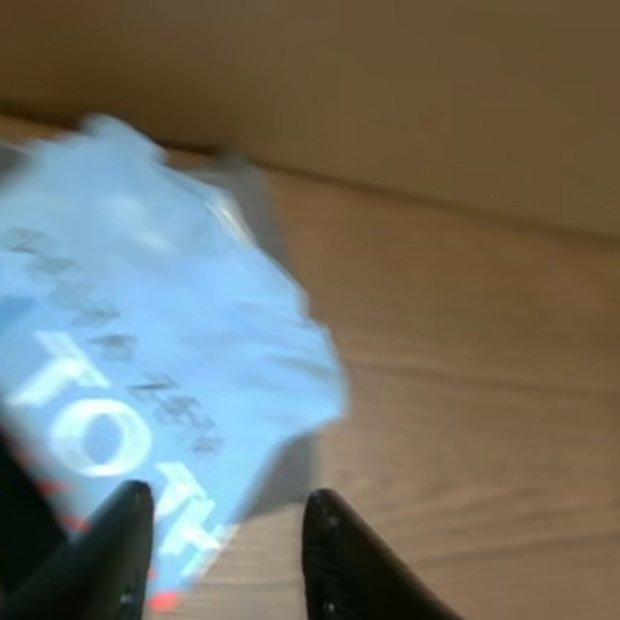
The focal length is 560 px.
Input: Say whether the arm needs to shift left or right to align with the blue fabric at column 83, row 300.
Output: left
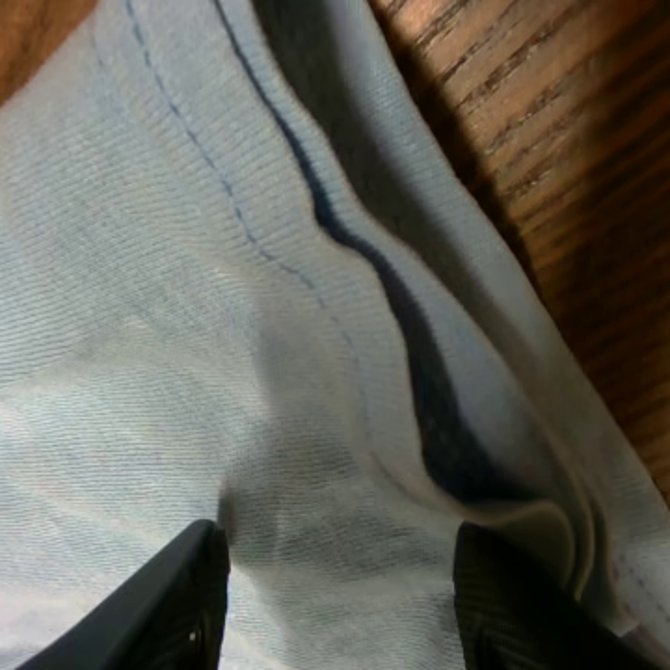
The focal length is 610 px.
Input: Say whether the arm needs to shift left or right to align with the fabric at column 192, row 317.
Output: left
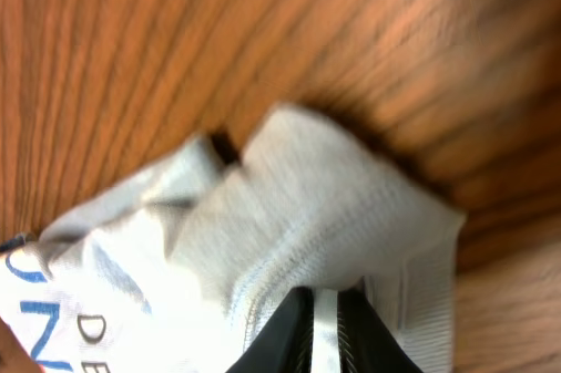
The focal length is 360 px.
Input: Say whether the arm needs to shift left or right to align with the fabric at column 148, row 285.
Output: left
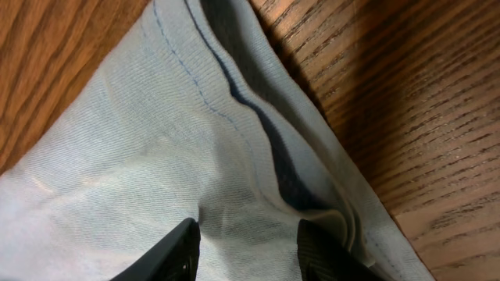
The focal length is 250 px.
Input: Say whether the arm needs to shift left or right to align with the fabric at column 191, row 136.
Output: left
